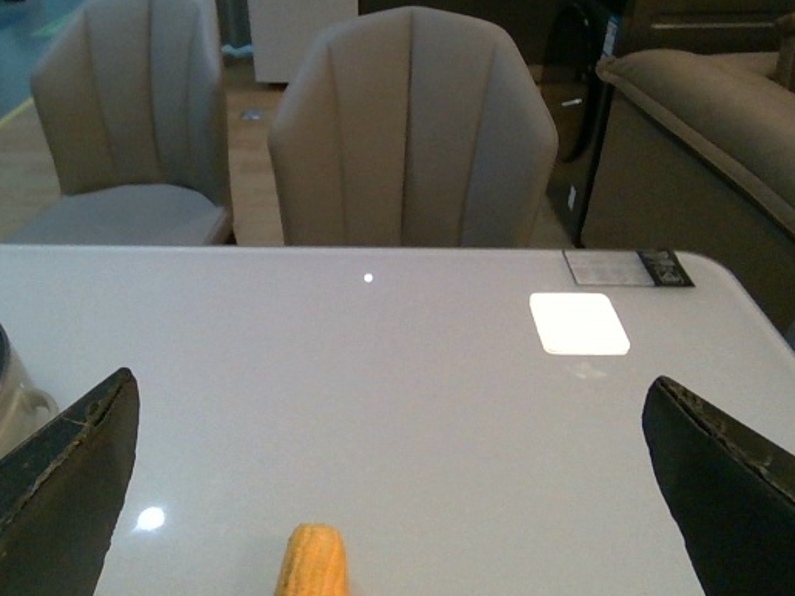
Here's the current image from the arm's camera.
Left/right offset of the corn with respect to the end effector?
For the corn: 1.0 in to the left.
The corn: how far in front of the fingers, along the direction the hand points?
Close to 5.4 in.
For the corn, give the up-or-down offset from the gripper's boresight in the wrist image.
Go 11.2 in down.
